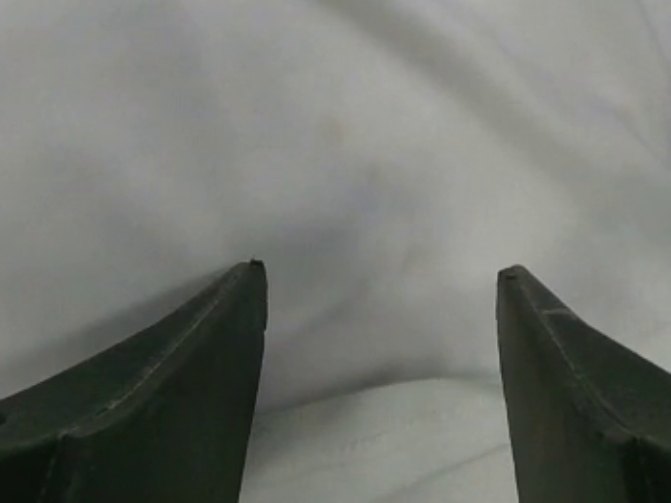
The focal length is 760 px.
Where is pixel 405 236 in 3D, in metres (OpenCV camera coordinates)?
(0.016, -0.004, 0.173)

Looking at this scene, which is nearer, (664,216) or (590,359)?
(590,359)

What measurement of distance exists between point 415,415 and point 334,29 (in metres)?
0.09

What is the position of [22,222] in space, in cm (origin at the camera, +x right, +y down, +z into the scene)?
(-5.2, -0.5, 13.1)

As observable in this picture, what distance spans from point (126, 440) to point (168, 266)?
0.221 feet

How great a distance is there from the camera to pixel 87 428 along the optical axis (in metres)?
0.08

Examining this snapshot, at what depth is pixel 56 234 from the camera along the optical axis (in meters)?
0.13

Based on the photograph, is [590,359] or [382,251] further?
[382,251]

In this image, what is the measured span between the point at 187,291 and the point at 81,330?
20 millimetres

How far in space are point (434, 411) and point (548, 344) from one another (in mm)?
89

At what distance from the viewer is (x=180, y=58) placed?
0.14 m

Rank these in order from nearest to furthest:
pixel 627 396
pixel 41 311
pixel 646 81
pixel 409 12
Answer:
pixel 627 396 < pixel 41 311 < pixel 409 12 < pixel 646 81

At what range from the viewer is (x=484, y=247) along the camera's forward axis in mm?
186

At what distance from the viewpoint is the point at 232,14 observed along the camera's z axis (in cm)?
14.3

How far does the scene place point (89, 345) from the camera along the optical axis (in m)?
0.14

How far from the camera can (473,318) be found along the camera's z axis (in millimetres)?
188

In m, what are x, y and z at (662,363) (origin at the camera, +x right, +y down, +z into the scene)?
(0.098, 0.034, 0.221)

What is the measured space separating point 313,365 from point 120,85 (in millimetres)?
70

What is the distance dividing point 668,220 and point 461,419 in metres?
0.09

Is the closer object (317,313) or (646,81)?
(317,313)

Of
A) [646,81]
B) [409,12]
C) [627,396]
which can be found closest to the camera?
[627,396]

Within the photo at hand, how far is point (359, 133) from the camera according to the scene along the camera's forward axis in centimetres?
16.1

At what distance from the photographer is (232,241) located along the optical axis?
150 millimetres
